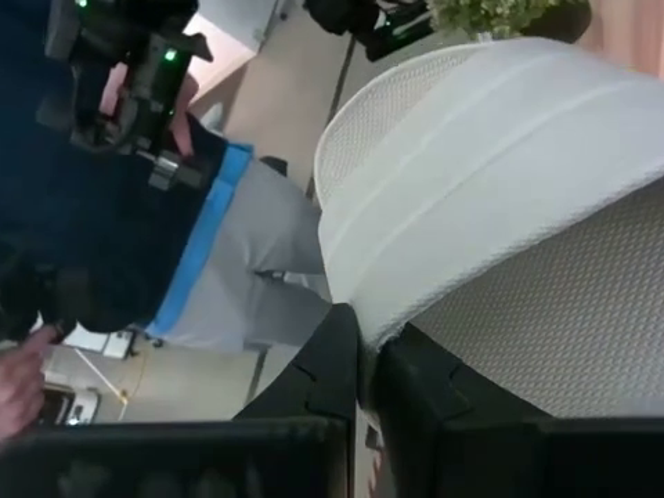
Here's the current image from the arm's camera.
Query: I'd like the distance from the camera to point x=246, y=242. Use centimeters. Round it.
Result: 89 centimeters.
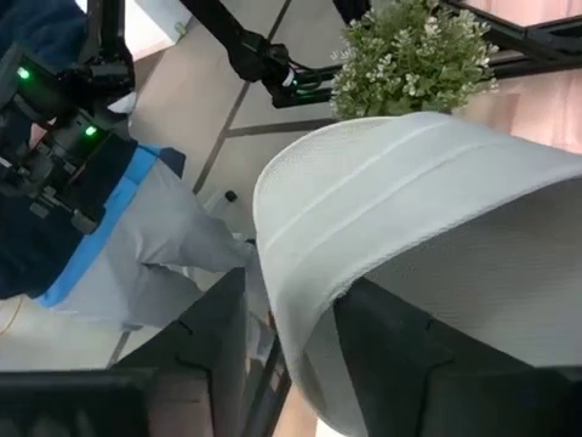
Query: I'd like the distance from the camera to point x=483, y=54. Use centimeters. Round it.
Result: 45 centimeters.
